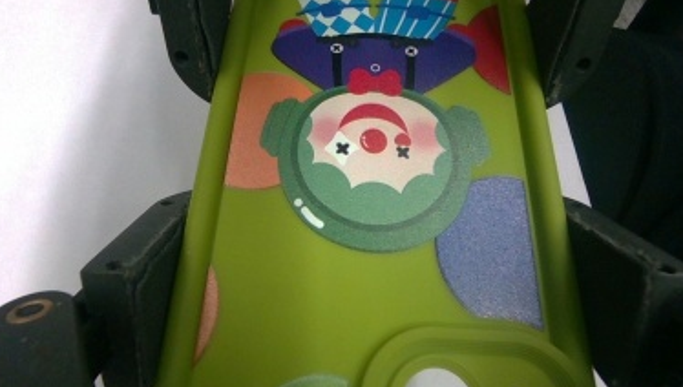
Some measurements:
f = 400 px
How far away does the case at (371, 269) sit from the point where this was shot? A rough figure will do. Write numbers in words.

seven centimetres

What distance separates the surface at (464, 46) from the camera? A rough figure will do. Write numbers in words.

nine centimetres

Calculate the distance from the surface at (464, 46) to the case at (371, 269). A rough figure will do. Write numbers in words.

five centimetres

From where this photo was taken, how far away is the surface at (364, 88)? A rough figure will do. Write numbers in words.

eight centimetres

